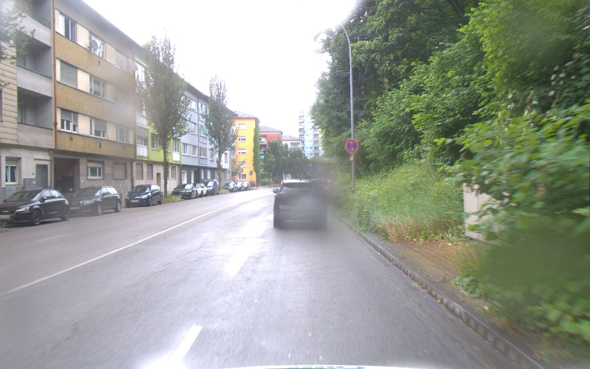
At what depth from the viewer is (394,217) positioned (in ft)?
42.6

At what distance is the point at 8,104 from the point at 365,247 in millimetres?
22008

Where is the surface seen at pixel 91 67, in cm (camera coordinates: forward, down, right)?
(3544, -774, -1489)

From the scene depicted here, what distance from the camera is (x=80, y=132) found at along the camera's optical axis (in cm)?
3372

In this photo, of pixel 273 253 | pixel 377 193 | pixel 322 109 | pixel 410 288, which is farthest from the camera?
pixel 322 109

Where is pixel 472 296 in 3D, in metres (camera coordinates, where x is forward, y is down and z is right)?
(6.32, 1.40, 2.20)

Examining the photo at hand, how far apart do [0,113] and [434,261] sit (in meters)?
24.2

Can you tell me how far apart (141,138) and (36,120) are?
16088 millimetres

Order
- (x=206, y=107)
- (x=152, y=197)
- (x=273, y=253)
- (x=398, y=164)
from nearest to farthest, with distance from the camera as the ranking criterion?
(x=273, y=253) < (x=398, y=164) < (x=152, y=197) < (x=206, y=107)

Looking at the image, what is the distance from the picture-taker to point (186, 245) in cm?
1227

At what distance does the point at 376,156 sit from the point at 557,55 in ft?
56.8

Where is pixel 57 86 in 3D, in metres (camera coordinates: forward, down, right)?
(30.55, -5.55, -14.95)

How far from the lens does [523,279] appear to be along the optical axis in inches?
192

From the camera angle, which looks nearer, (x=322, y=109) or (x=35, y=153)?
(x=35, y=153)

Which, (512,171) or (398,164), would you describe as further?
(398,164)

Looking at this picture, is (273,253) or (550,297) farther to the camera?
(273,253)

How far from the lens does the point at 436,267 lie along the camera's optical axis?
27.7ft

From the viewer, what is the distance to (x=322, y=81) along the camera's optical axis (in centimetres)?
3806

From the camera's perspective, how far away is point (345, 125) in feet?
118

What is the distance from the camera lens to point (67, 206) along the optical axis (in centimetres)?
2265

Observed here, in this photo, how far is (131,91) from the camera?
43438 mm

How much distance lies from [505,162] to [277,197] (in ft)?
35.1

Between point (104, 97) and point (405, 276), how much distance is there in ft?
116
